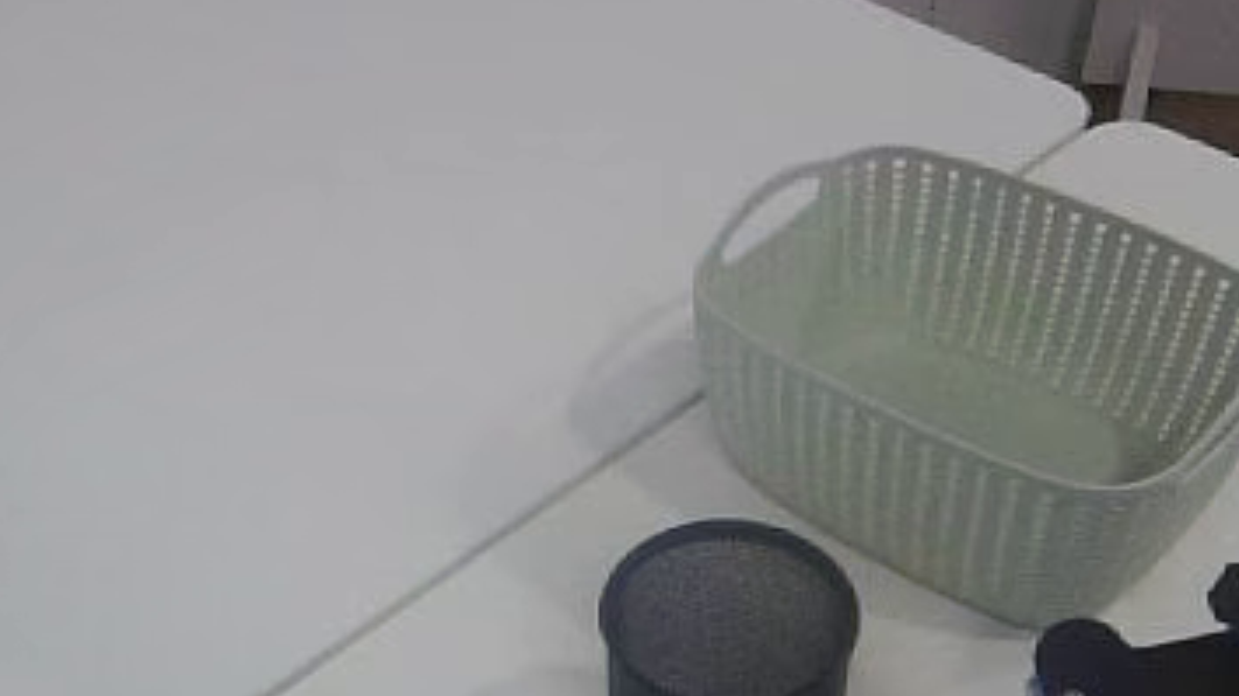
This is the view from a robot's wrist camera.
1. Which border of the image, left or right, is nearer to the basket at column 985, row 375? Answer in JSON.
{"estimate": "right"}
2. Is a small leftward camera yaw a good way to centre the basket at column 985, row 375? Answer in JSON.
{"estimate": "no"}
